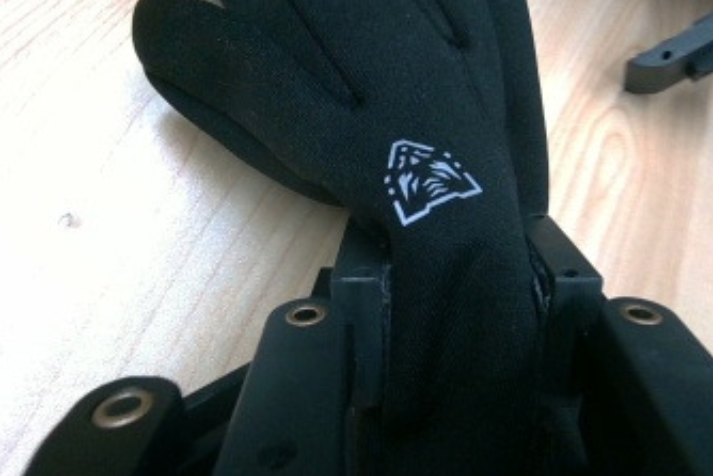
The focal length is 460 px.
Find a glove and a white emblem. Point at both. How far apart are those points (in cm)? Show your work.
Glove: pixel (368, 99), depth ≈ 9.1 cm
White emblem: pixel (428, 180), depth ≈ 8.6 cm
Gap across the image ≈ 2.0 cm
Depth gap = 9.1 - 8.6 = 0.5 cm
Distance = sqrt(gap across the image^2 + depth gap^2) = sqrt(2.0^2 + 0.5^2) = 2.1 cm
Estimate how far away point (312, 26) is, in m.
0.091
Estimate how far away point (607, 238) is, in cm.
14.7
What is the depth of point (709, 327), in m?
0.146
